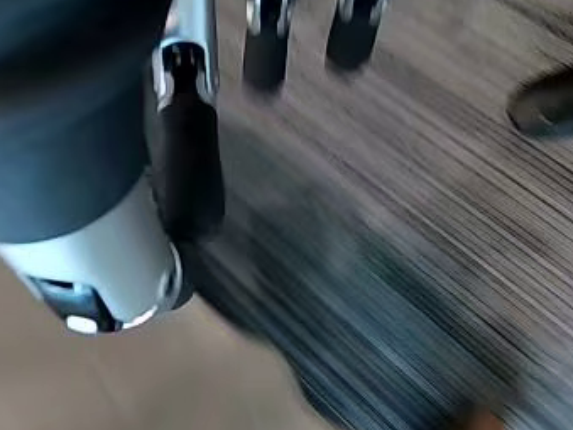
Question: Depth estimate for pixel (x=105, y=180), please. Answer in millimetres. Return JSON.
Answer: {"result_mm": 85}

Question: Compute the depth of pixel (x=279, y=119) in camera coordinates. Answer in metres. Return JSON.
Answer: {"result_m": 0.657}

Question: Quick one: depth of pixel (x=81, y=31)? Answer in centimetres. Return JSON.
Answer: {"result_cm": 6.0}

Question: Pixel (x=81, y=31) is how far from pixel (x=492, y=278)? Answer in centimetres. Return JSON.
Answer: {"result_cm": 62.7}

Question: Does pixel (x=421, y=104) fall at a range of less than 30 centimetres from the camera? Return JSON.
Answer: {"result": false}

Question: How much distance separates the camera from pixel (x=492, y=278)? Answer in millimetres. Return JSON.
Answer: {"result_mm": 622}

